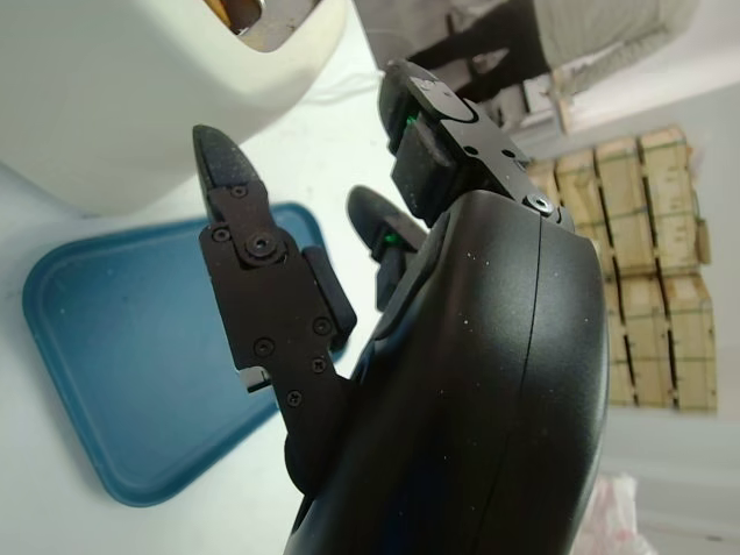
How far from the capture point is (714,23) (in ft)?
7.300

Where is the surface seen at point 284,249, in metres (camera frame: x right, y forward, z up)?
(-0.020, 0.082, 0.007)

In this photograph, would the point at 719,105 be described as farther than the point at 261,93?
Yes

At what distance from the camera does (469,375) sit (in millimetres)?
55

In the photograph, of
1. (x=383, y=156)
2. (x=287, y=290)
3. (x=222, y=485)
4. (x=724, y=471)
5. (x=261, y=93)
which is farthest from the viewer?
(x=724, y=471)

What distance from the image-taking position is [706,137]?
7.808ft

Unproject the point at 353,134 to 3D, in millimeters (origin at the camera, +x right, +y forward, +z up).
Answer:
(-21, 420, 174)

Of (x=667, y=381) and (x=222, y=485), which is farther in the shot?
(x=667, y=381)

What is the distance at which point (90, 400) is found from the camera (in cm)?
18.1

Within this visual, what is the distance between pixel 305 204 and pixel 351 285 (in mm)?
98

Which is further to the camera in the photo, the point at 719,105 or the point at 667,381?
the point at 667,381

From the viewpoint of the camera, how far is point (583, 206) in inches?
113.25

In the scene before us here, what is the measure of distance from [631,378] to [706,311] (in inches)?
31.34

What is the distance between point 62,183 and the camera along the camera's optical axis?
16.3 centimetres

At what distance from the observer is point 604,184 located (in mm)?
2743

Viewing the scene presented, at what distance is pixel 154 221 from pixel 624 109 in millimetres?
3431

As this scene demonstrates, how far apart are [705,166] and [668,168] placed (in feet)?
0.755

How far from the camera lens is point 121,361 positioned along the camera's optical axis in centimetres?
19.6

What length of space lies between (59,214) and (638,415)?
3957 mm

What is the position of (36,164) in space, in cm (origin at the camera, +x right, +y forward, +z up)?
(-15.5, 15.4, 5.3)

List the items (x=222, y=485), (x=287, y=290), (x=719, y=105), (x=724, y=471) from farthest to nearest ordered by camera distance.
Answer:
(x=724, y=471) > (x=719, y=105) > (x=222, y=485) > (x=287, y=290)

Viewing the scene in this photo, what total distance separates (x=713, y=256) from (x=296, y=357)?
11.346 feet

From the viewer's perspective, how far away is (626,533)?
1.162 metres
